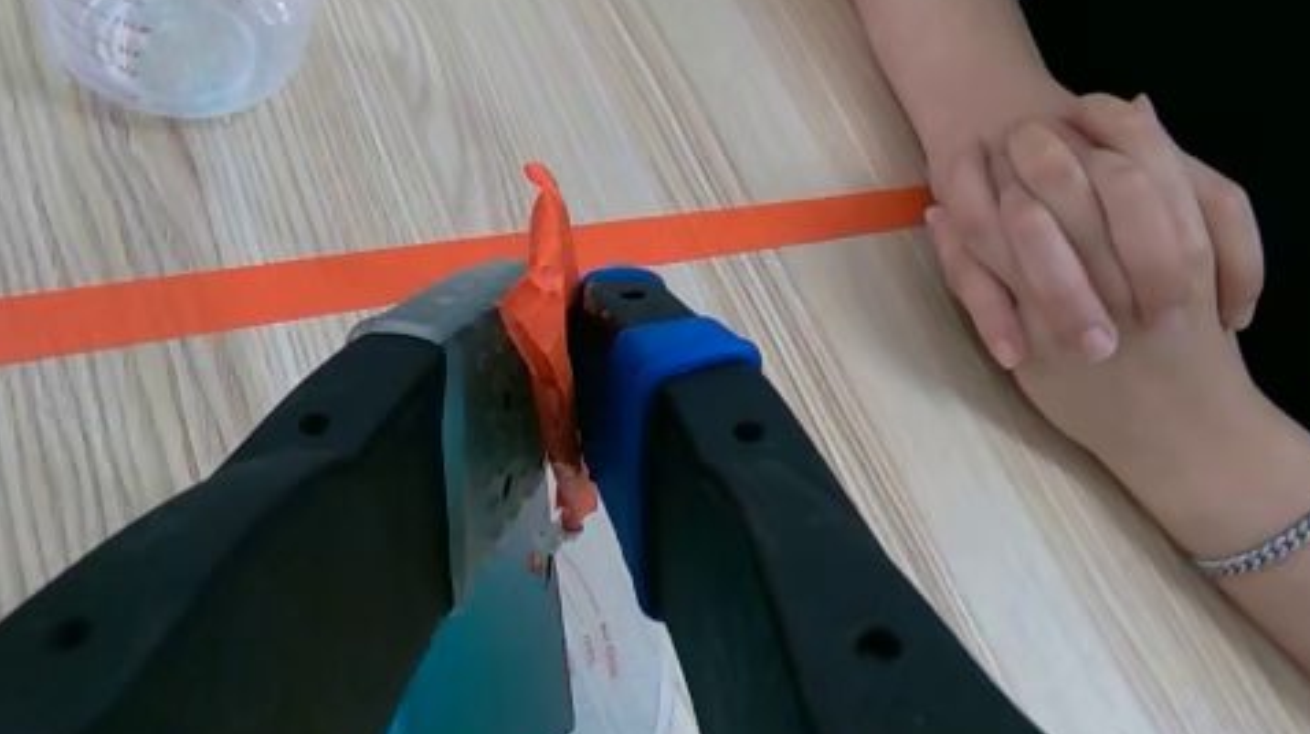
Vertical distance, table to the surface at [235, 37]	5 cm
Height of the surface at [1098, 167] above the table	9 cm
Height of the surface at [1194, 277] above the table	9 cm
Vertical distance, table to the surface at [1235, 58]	8 cm
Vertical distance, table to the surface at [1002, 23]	5 cm
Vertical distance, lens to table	28 cm
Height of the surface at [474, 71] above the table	0 cm
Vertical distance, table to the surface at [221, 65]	3 cm
